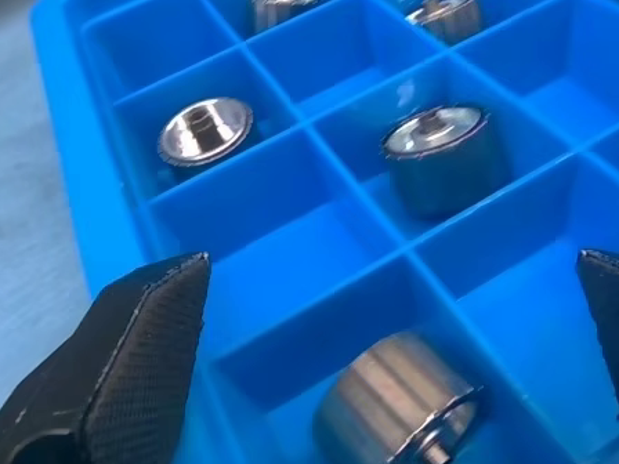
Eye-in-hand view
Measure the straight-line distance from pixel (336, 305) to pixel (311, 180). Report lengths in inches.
2.3 in
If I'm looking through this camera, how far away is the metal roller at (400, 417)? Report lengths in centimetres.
11.0 cm
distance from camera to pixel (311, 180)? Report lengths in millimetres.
177 mm
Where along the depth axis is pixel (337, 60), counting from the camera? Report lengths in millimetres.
214 mm
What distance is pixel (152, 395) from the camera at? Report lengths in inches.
3.0 in
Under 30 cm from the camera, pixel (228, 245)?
yes
